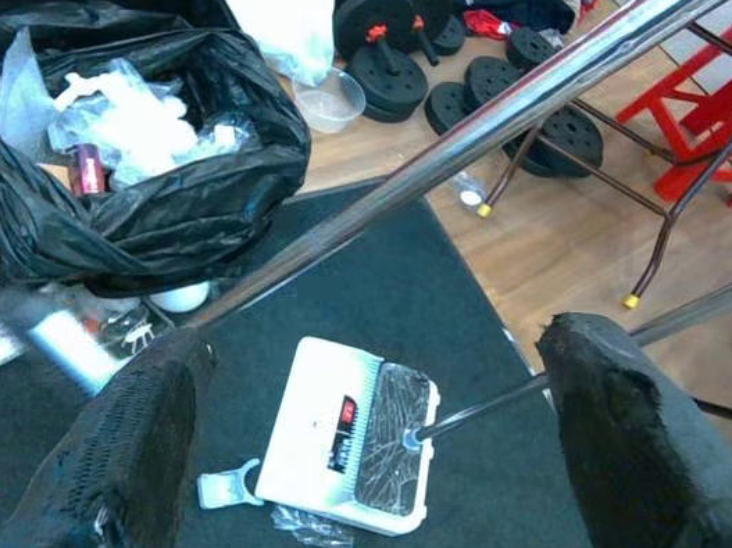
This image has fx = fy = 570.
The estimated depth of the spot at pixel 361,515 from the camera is 83.0 centimeters.
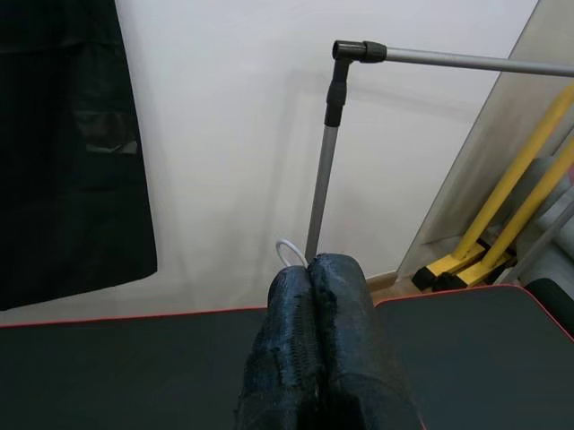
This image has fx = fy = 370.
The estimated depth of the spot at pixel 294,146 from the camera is 70.7 centimeters.
